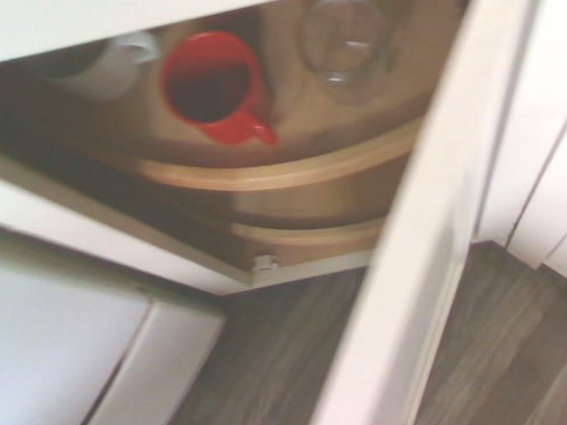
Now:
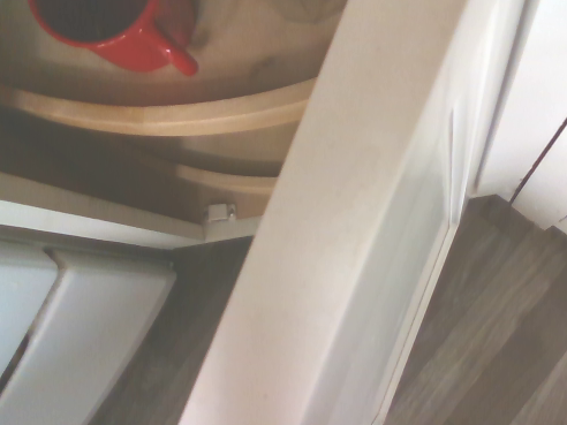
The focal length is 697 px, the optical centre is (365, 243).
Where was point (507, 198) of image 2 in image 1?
[503, 243]
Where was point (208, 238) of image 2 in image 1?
[254, 285]
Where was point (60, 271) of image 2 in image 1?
[149, 304]
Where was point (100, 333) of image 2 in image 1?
[171, 362]
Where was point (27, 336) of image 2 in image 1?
[121, 360]
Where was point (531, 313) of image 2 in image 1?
[529, 339]
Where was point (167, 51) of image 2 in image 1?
[259, 127]
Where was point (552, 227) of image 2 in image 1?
[541, 265]
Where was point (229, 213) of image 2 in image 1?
[272, 262]
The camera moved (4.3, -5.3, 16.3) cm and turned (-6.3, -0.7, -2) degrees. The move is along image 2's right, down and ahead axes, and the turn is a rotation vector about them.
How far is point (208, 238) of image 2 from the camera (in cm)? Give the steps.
In image 1: (254, 285)
Lens distortion: small
With the camera's turn undone = (254, 285) rotated by (6.3, 0.7, 2) degrees = (263, 205)
Disparity in x = 263 − 208 = 55 px
Pixels from centre = 263 − 365 = -102 px
Depth = (focal length × move right − pixels from centre × move ahead) / disparity = (697 × 4.3 − (-102) × 16.3) / 55 = (2997.1 − (-1662.6)) / 55 = 4659.7 / 55 = 84.7 cm
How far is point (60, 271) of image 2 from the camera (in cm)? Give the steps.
In image 1: (149, 304)
Lens distortion: small
With the camera's turn undone = (149, 304) rotated by (6.3, 0.7, 2) degrees = (158, 220)
Disparity in x = 158 − 60 = 98 px
Pixels from centre = 158 − 365 = -207 px
Depth = (focal length × move right − pixels from centre × move ahead) / disparity = (697 × 4.3 − (-207) × 16.3) / 98 = (2997.1 − (-3374.1)) / 98 = 6371.2 / 98 = 65.0 cm
